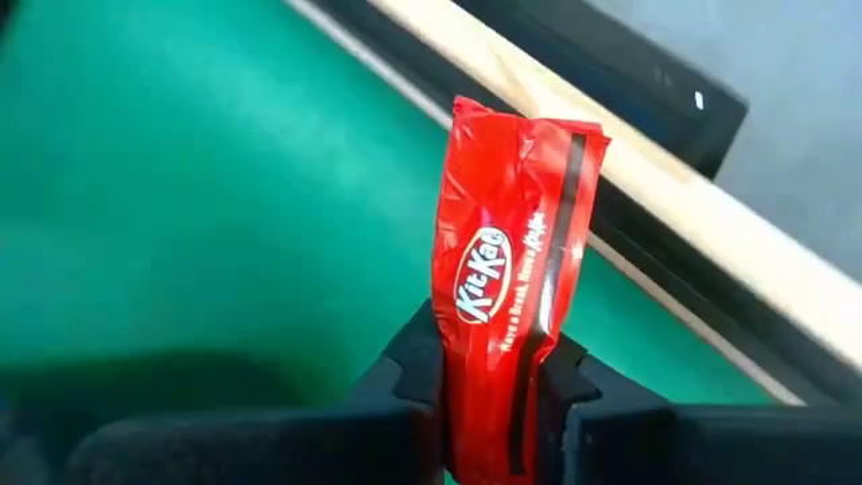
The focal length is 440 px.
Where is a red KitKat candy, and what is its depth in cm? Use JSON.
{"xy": [512, 270], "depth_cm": 7.4}
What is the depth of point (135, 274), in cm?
30.4
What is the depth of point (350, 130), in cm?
24.0
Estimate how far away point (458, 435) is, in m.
0.07
